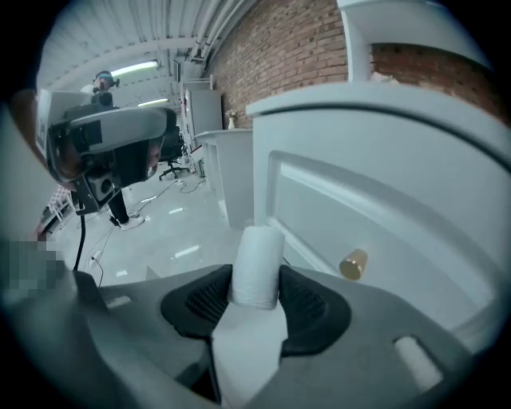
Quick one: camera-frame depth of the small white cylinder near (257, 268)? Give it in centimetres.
Maybe 9.7 cm.
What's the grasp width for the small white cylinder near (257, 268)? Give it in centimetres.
Close to 4.1 cm.
